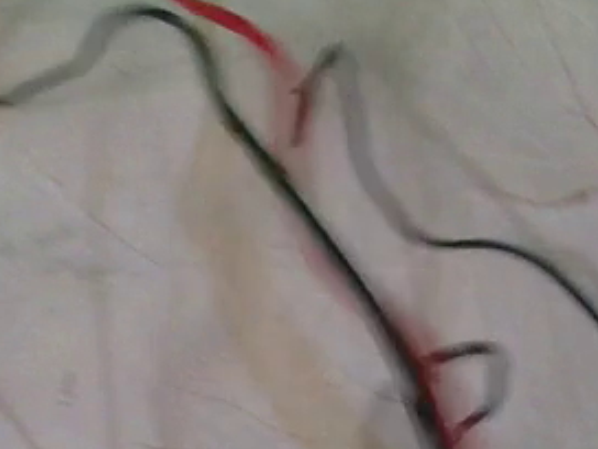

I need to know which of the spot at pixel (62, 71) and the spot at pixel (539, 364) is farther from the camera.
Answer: the spot at pixel (62, 71)
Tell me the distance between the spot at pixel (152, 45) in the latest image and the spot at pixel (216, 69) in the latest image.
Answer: 2.3 cm
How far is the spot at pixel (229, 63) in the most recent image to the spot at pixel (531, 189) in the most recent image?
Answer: 8.3 cm
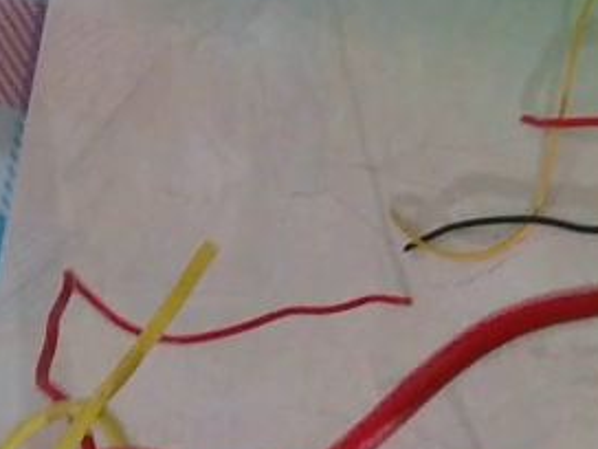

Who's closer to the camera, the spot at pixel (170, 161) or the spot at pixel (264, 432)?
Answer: the spot at pixel (264, 432)
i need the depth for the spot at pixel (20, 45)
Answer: 69.5 cm
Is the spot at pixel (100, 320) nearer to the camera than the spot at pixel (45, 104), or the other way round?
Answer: the spot at pixel (100, 320)
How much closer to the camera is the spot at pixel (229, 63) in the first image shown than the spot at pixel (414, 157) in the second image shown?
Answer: 11.3 cm
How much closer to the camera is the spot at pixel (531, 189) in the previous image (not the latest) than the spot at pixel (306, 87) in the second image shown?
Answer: 21.5 cm
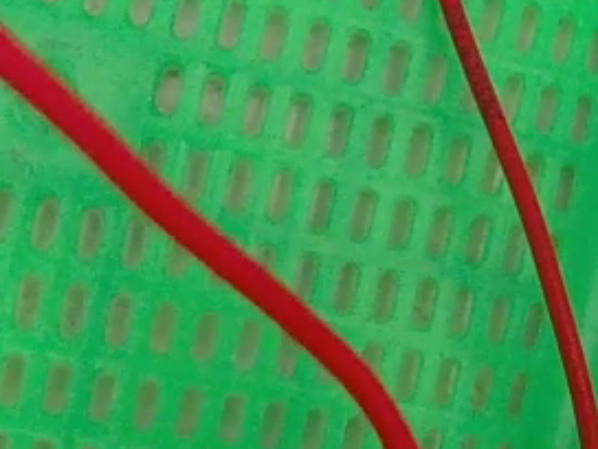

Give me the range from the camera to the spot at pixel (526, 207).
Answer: 13.6 cm
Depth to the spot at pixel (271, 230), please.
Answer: 13.4 cm
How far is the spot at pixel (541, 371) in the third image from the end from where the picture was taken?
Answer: 16.8 cm
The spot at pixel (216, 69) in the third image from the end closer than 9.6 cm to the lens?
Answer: no
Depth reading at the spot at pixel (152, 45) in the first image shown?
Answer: 22.7 cm
